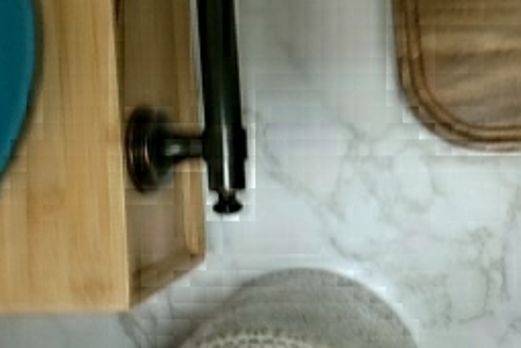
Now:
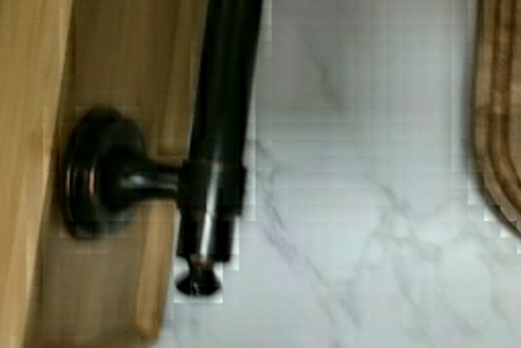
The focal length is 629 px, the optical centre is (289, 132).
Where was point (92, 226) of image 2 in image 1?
[151, 183]
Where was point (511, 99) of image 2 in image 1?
[422, 46]
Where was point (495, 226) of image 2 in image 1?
[427, 136]
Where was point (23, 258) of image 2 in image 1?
[117, 205]
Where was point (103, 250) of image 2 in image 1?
[158, 200]
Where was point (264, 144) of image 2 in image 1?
[255, 110]
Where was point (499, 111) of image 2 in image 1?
[416, 56]
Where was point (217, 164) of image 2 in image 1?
[225, 126]
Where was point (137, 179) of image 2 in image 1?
[176, 146]
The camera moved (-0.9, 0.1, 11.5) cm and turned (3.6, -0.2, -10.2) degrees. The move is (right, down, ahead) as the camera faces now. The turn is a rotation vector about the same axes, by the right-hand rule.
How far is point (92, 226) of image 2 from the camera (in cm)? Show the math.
In image 1: (151, 183)
Lens distortion: small
Without the rotation = (151, 183) rotated by (-3.6, 0.2, 10.2) degrees = (142, 197)
Shift in x = 142 - 92 = 50 px
Pixels from centre = 142 - 289 = -147 px
Depth = (focal length * move right - pixels from centre * move ahead) / shift = (629 * (-0.9) - (-147) * 11.5) / 50 = (-566.1 - (-1690.5)) / 50 = 1124.4 / 50 = 22.5 cm
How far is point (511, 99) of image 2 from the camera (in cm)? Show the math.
In image 1: (422, 46)
Lens distortion: small
Without the rotation = (422, 46) rotated by (-3.6, 0.2, 10.2) degrees = (433, 111)
Shift in x = 433 - 511 = -78 px
Pixels from centre = 433 - 289 = 144 px
Depth = (focal length * move right - pixels from centre * move ahead) / shift = (629 * (-0.9) - 144 * 11.5) / (-78) = (-566.1 - 1656) / (-78) = -2222.1 / (-78) = 28.5 cm
